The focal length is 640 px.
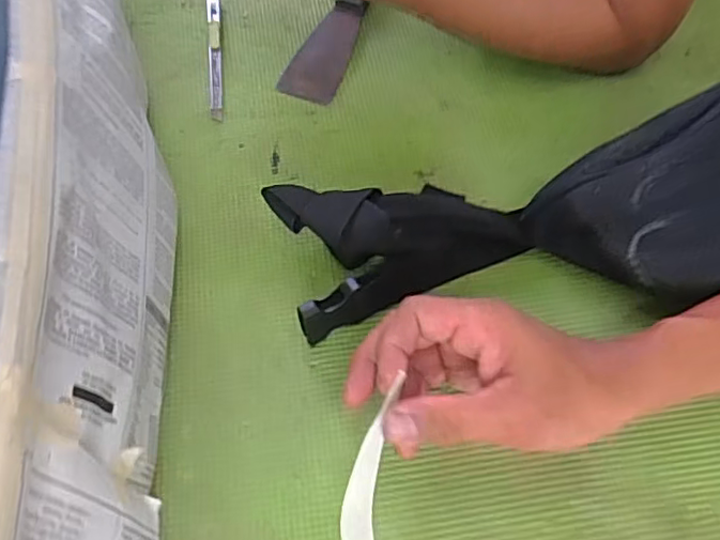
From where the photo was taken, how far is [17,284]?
0.24 metres

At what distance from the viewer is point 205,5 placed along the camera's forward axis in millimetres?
553

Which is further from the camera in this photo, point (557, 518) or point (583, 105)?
point (583, 105)

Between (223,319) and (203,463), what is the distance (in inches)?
3.51

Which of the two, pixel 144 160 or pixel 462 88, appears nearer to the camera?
pixel 144 160

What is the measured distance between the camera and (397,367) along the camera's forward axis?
1.146 feet

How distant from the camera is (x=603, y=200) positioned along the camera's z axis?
40.2 centimetres

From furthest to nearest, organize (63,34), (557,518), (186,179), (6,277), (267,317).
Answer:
(186,179), (267,317), (557,518), (63,34), (6,277)

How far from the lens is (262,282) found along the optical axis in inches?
17.29

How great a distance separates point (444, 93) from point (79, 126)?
0.28 metres

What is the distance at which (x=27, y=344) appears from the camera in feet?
0.79

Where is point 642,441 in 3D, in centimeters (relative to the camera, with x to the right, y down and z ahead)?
(16.8, 10.0, 39.6)

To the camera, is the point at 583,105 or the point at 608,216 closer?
the point at 608,216

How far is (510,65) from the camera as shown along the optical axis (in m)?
0.52

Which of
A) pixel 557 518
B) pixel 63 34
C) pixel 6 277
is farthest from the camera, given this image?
pixel 557 518

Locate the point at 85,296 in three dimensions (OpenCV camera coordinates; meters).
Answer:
(-0.127, 0.011, 0.300)

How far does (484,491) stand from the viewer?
0.38 m

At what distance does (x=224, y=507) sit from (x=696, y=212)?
0.33 metres

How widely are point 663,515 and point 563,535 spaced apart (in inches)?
2.38

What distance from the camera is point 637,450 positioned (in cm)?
39.3

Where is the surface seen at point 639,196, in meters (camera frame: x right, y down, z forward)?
(0.174, -0.047, 0.397)

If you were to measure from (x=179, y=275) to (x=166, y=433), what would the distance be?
0.342ft

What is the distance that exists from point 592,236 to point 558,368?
10.5 cm
